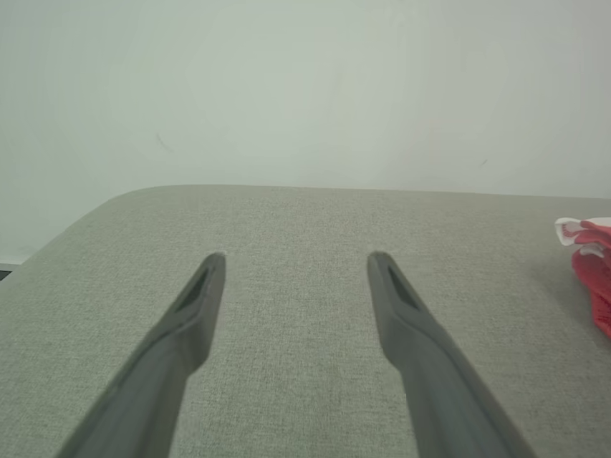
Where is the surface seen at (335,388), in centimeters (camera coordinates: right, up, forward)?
(1.9, -10.0, 21.2)

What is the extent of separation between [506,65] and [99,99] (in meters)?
0.702

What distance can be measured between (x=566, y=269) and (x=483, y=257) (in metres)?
0.072

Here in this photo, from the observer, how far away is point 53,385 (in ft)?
0.690

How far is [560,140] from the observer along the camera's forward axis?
0.631 m

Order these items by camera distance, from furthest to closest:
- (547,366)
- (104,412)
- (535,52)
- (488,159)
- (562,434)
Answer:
1. (488,159)
2. (535,52)
3. (547,366)
4. (562,434)
5. (104,412)

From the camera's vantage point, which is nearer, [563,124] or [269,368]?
[269,368]

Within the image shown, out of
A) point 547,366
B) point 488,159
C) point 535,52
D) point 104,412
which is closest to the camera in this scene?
point 104,412

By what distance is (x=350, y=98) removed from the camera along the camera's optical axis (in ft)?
2.017

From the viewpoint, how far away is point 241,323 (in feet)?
0.835

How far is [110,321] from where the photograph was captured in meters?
0.258

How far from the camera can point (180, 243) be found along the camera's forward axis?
0.352 meters

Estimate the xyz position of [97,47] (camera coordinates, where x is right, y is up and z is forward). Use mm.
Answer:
(-357, 312, 592)

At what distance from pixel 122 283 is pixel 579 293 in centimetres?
38.7

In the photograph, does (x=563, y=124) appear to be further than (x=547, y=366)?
Yes

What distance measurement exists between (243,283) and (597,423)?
0.254 m

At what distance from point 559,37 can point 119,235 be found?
2.307 ft

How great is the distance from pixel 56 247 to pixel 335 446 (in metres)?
0.361

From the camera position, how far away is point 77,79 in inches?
24.27

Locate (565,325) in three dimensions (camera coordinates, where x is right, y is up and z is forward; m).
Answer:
(0.192, -0.071, 0.254)

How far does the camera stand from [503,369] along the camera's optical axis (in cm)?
22.4

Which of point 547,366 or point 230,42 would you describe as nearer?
point 547,366

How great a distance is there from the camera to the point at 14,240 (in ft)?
2.535
